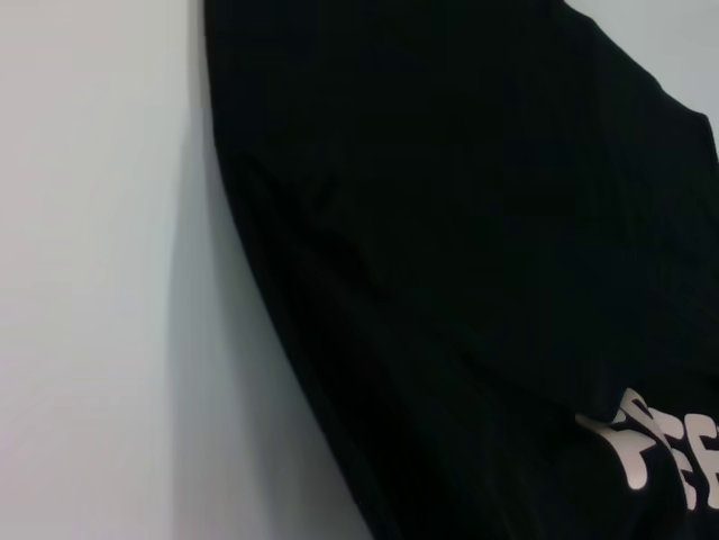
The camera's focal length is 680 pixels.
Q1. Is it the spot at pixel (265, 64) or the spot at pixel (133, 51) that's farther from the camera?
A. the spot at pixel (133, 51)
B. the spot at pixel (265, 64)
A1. B.

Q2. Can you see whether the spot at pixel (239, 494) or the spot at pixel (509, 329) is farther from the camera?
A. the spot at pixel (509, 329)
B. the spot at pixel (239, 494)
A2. A.

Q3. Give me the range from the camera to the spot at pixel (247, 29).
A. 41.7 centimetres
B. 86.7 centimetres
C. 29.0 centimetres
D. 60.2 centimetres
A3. C.

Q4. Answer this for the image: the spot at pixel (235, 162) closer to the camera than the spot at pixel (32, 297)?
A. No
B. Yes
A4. A.

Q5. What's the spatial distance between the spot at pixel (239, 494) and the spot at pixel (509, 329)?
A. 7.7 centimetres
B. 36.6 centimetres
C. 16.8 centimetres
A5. C.

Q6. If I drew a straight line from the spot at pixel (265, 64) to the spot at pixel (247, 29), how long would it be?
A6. 1.6 centimetres

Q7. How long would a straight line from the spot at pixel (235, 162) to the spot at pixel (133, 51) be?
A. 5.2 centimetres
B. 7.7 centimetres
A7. A.

